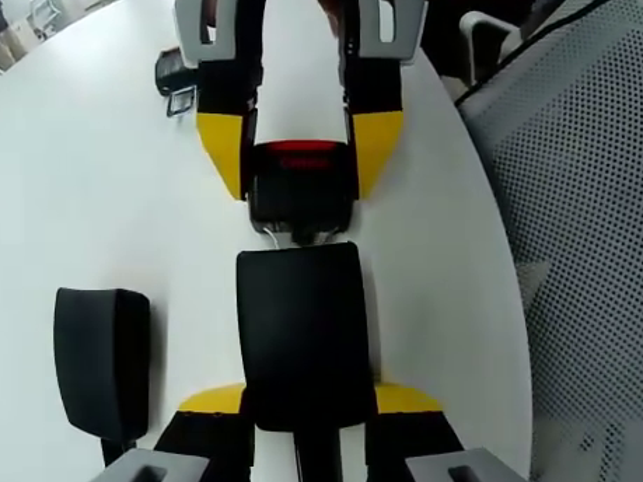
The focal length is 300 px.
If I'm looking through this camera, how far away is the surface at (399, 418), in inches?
2.9
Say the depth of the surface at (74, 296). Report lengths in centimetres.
10.5
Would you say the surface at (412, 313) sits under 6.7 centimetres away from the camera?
No.
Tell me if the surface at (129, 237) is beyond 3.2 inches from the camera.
Yes.
